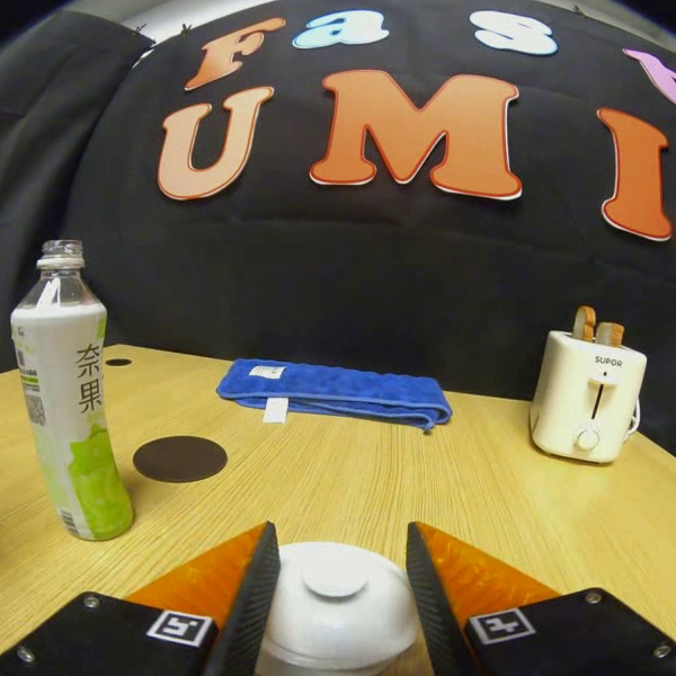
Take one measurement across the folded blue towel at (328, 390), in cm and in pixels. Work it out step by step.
True span ≈ 36.3 cm
Edges: (224, 376), (449, 407)
Span in the image = √((449 - 224)² + (407 - 376)²) = 227 px
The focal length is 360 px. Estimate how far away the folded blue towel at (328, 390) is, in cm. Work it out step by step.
Distance = focal length · true span / span in the image = 360 · 36.3 / 227 = 57.6 cm
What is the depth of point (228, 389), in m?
0.542
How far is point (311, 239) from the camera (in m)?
0.640
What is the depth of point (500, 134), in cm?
47.2
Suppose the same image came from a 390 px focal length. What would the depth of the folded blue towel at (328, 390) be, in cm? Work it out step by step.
Distance = focal length · true span / span in the image = 390 · 36.3 / 227 = 62.4 cm
